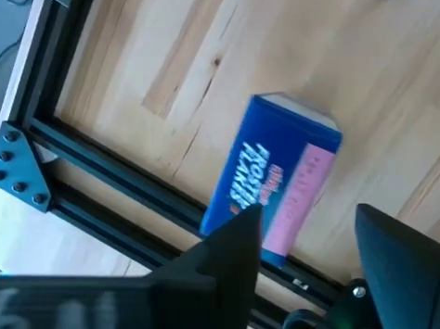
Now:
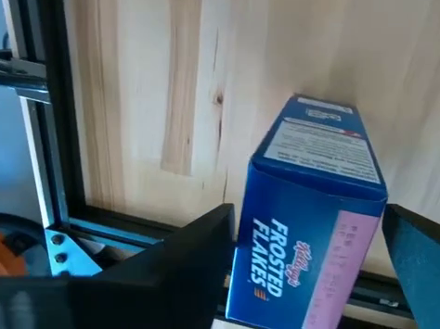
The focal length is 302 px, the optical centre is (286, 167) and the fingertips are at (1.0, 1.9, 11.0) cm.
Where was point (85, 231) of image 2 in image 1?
[44, 137]
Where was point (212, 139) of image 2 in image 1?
[198, 93]
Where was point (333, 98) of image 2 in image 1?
[309, 105]
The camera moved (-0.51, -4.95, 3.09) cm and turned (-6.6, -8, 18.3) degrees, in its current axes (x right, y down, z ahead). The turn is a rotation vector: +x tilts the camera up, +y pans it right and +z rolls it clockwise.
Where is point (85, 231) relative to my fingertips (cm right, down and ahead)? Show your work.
Same point in image 1: (44, 137)
Lens distortion: small
Without the rotation = (44, 137) rotated by (6.6, 8, -18.3) degrees = (103, 171)
Parallax in y = 171 - 231 = -60 px
Pixels from centre = 171 - 167 = 4 px
Depth = (focal length * move down - pixels from centre * move ahead) / parallax = (302 * (-4.95) - 4 * 3.09) / (-60) = (-1494.9 - 12.36) / (-60) = -1507.26 / (-60) = 25.1 cm
Right of the camera ≈ -16.9 cm
Down from the camera ≈ 5.4 cm
Offset = (right, down, depth) - fingertips = (-16.9, 5.4, 25.1) - (1.0, 1.9, 11.0) = (-17.9, 3.5, 14.1) cm
If I closed now, would that point be between the fingertips? no
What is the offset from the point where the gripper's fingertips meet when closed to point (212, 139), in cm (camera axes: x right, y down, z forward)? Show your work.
Same point in image 1: (198, 93)
Lens distortion: small
Without the rotation = (198, 93) rotated by (6.6, 8, -18.3) degrees = (216, 84)
Parallax in y = 84 - 139 = -55 px
Pixels from centre = 84 - 167 = -83 px
Depth = (focal length * move down - pixels from centre * move ahead) / parallax = (302 * (-4.95) - (-83) * 3.09) / (-55) = (-1494.9 - (-256.47)) / (-55) = -1238.43 / (-55) = 22.5 cm
Right of the camera = (x - centre x) * depth / focal length = (212 - 286) * 22.5 / 302 = -5.5 cm
Down from the camera = (y - centre y) * depth / focal length = (139 - 167) * 22.5 / 302 = -2.1 cm
Offset = (right, down, depth) - fingertips = (-5.5, -2.1, 22.5) - (1.0, 1.9, 11.0) = (-6.5, -4.0, 11.5) cm
If I closed now, would that point be between the fingertips? no
